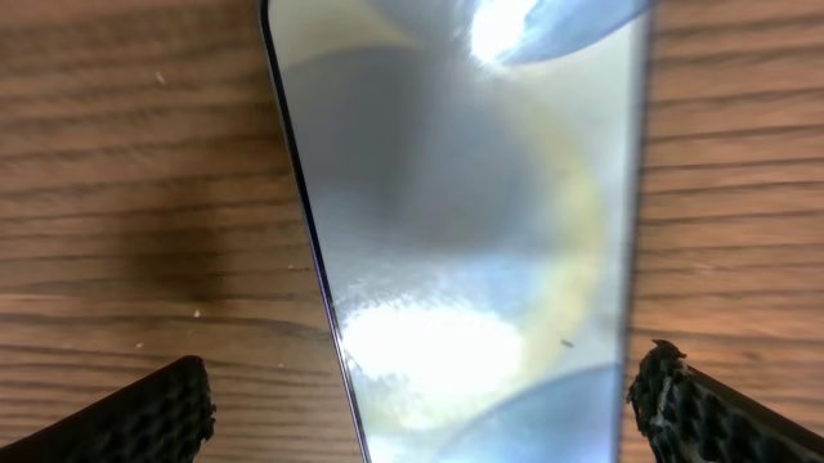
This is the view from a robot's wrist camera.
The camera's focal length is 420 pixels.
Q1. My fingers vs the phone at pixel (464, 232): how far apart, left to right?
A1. Right 0.013 m

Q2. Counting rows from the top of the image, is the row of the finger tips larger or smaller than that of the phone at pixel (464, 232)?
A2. Larger

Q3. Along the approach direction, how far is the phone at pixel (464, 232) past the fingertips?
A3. About 0.023 m

